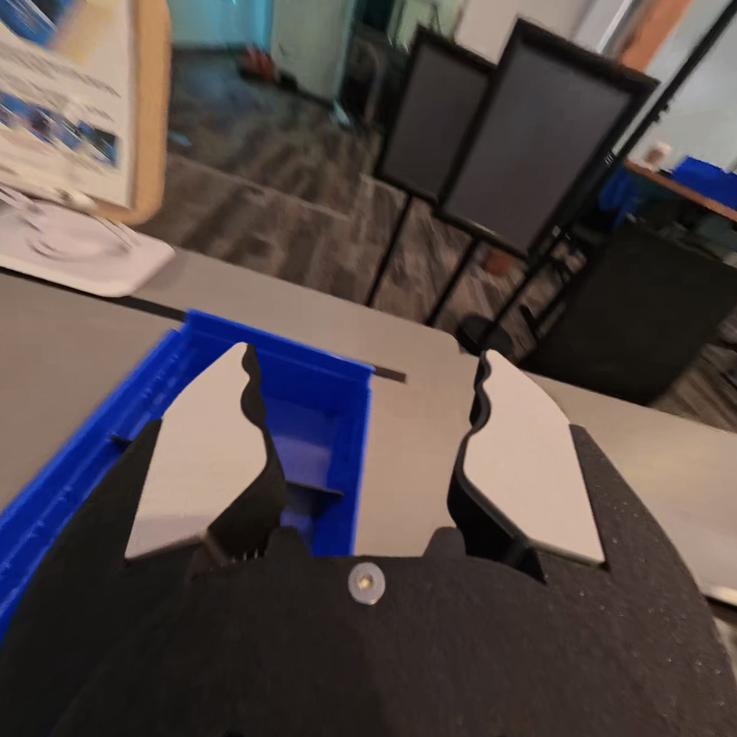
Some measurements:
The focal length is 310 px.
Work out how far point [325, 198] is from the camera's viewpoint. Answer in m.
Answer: 2.853
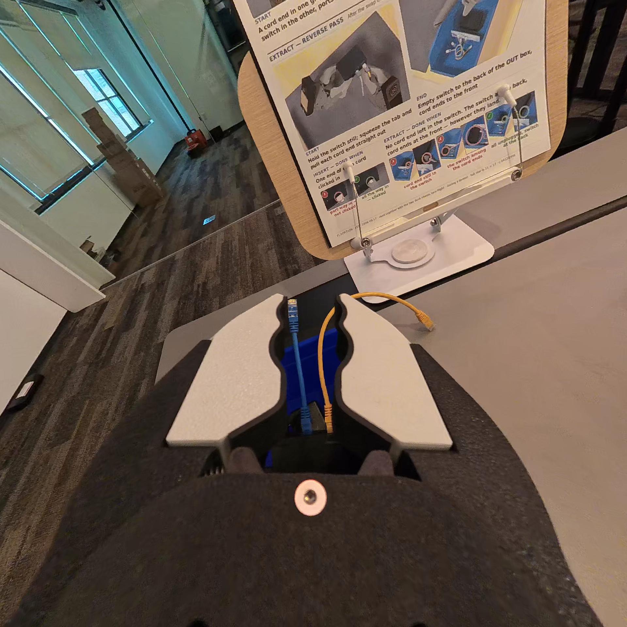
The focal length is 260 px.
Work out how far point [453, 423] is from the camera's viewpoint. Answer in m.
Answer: 0.068
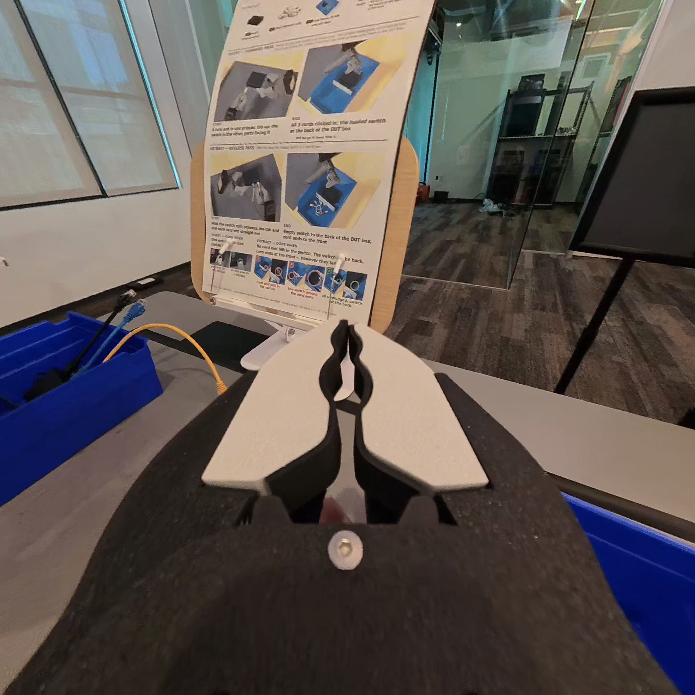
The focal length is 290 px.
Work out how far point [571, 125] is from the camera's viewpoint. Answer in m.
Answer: 4.523
